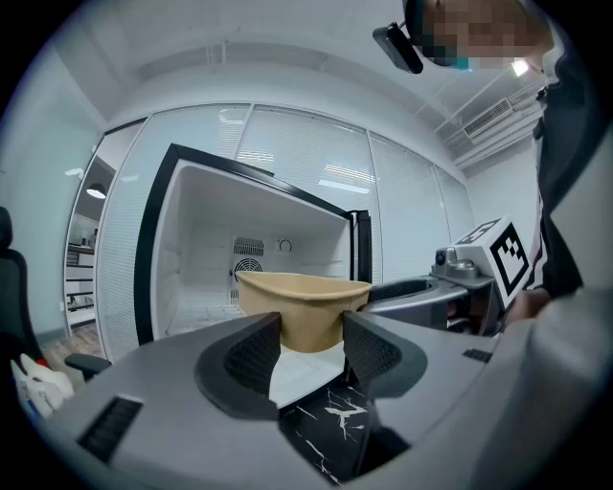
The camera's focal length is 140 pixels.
- the container seen at (302, 301) range from camera: 90 millimetres
- range to the open fridge seen at (192, 248): 302 millimetres
- the surface at (350, 337) → the container seen at (302, 301) length: 40 millimetres
- the surface at (410, 269) camera depth: 1043 millimetres
- the surface at (314, 142) depth estimate: 1012 millimetres
- range to the surface at (374, 156): 1142 millimetres
- the surface at (303, 119) or the surface at (350, 337) in front: the surface at (350, 337)
